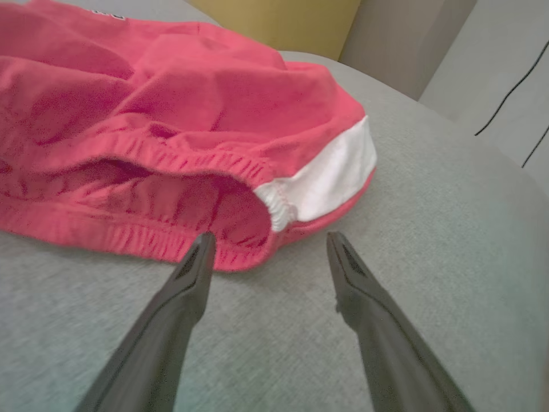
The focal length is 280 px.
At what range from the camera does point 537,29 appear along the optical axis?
720 mm

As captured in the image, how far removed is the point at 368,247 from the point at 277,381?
4.07 inches

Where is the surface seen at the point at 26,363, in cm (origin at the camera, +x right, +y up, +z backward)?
(-8.6, -5.4, -8.8)

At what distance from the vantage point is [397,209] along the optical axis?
0.737 ft

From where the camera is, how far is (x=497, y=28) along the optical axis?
2.539ft

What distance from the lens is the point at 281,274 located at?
0.143m

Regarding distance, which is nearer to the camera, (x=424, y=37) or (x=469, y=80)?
(x=424, y=37)

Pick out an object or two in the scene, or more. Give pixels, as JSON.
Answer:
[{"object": "gathered waistband", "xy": [75, 228]}]

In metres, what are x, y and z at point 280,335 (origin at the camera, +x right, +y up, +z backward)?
(0.003, -0.058, -0.122)

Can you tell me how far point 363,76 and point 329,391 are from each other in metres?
0.516

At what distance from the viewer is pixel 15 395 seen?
0.082 m

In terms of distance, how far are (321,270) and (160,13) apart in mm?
627

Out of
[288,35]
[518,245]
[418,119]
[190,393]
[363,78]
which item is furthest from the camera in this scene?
[288,35]

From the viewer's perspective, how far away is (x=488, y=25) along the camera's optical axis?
78.6cm

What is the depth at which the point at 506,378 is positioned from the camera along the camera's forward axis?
146 millimetres

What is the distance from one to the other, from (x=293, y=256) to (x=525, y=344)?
162 millimetres

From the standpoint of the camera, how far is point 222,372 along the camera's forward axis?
105 millimetres

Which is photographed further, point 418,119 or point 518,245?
point 418,119
